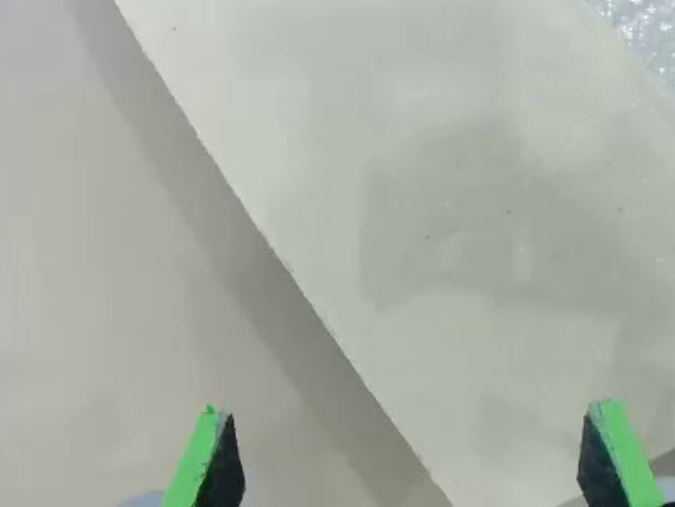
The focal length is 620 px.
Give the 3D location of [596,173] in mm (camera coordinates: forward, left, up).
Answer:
(139, -63, 19)

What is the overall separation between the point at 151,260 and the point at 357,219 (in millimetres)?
123

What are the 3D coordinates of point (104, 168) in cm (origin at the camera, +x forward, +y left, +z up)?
(27.7, 11.1, 4.0)

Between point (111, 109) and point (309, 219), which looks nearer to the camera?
point (309, 219)

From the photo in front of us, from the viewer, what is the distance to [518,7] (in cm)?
14.3

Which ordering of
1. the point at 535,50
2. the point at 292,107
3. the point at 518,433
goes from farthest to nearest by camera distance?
the point at 292,107, the point at 518,433, the point at 535,50

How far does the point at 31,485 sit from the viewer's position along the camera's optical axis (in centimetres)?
27.2

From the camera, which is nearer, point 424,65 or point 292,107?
point 424,65

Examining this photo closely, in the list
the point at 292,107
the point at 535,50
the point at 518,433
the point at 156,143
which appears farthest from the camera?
the point at 156,143

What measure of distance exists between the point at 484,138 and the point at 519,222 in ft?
0.079

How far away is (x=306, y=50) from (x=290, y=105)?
0.018 metres

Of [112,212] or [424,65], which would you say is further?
[112,212]

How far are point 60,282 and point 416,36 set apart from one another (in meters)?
0.207

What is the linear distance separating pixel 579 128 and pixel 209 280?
0.558 ft

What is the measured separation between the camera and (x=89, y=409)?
0.267m

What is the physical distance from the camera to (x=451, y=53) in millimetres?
156

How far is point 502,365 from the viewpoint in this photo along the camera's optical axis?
16.3cm

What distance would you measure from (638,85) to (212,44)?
5.54 inches

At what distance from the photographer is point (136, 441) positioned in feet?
0.855

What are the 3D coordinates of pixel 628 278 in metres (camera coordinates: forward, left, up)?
(0.139, -0.071, -0.006)

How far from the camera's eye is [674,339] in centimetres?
13.5

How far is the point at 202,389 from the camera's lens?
0.838 ft

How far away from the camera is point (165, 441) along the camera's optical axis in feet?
0.844
